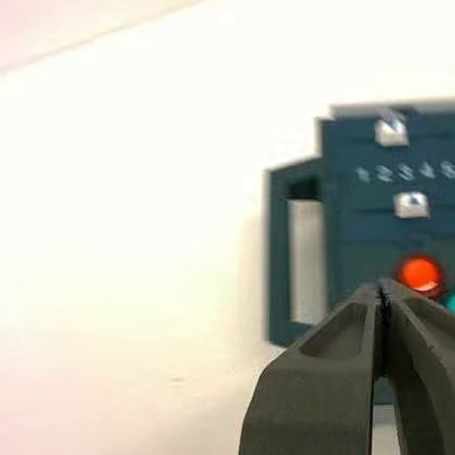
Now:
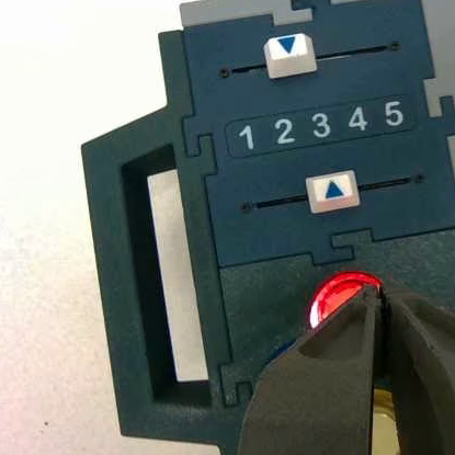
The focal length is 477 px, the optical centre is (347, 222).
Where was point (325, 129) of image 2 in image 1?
[408, 175]
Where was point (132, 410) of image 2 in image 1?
[275, 327]
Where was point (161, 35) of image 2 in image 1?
[315, 118]
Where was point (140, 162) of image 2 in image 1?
[296, 186]
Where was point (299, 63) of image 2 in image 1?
[397, 139]
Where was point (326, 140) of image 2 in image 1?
[408, 181]
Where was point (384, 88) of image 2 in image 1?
[444, 156]
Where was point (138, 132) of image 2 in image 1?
[299, 166]
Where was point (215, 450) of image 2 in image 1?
hidden
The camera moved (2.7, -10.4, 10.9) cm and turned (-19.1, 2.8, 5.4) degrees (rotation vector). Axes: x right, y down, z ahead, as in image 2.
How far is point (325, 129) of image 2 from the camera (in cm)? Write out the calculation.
In image 1: (408, 175)
Lens distortion: small
Without the rotation = (408, 175) rotated by (19.1, -2.8, -5.4) degrees = (376, -2)
Parallax in y = -2 - 129 = -131 px
Pixels from centre = -2 - 222 = -224 px
Depth = (focal length * move down - pixels from centre * move ahead) / parallax = (477 * (-10.4) - (-224) * 10.9) / (-131) = (-4960.8 - (-2441.6)) / (-131) = -2519.2 / (-131) = 19.2 cm
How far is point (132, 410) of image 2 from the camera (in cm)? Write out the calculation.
In image 1: (275, 327)
Lens distortion: small
Without the rotation = (275, 327) rotated by (19.1, -2.8, -5.4) degrees = (255, 174)
Parallax in y = 174 - 410 = -236 px
Pixels from centre = 174 - 222 = -48 px
Depth = (focal length * move down - pixels from centre * move ahead) / parallax = (477 * (-10.4) - (-48) * 10.9) / (-236) = (-4960.8 - (-523.2)) / (-236) = -4437.6 / (-236) = 18.8 cm
